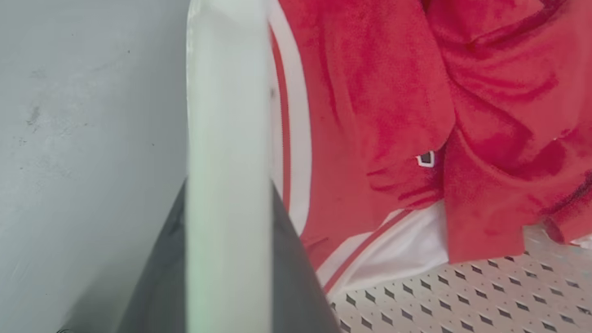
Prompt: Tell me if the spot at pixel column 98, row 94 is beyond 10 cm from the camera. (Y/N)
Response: Y

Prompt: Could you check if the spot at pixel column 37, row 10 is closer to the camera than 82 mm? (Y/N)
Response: N

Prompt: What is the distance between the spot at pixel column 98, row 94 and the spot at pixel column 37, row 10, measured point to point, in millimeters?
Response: ~51 mm

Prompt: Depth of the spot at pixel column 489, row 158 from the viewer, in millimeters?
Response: ~219 mm

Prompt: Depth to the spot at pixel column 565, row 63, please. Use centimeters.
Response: ~20.2 cm

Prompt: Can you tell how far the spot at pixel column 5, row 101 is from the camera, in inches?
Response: ~7.3 in

